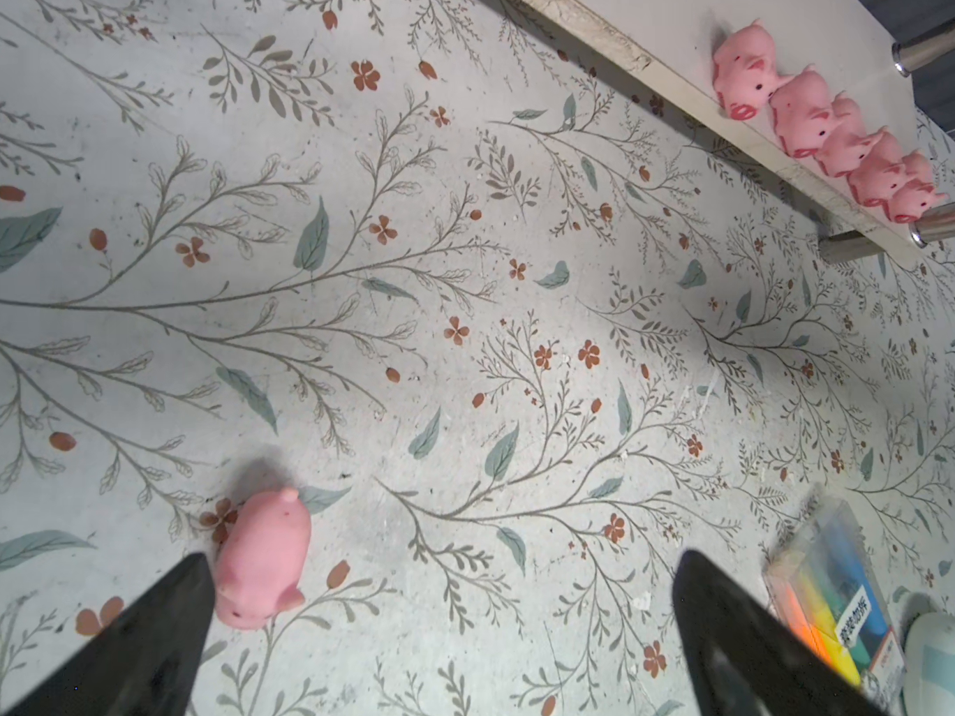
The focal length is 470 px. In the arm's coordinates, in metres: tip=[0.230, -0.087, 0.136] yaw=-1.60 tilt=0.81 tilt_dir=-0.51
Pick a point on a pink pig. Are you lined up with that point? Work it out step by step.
Pink pig: pixel (257, 570)
Where the gripper would land if lowered vertically: (310, 501)
Gap right in the picture ≈ -0.022 m
Gap up in the picture ≈ -0.018 m
Picture right, in the arm's axes = (cos(yaw), sin(yaw)) = (cos(-1.60), sin(-1.60)) = (-0.029, -1.000)
Picture up, in the arm's axes = (-sin(yaw), cos(yaw)) = (1.000, -0.029)
Move = gap right × picture right + gap up × picture up = -0.022 × (-0.029, -1.000) + (-0.018) × (1.000, -0.029) = (-0.017, 0.023) m
Goal = tip + move = (0.230, -0.087) + (-0.017, 0.023) = (0.213, -0.064) m
Length of the move = √((-0.017)² + 0.023²) = 0.029 m
Lined up (within 0.02 m)? 0.029 ≥ 0.02, so no
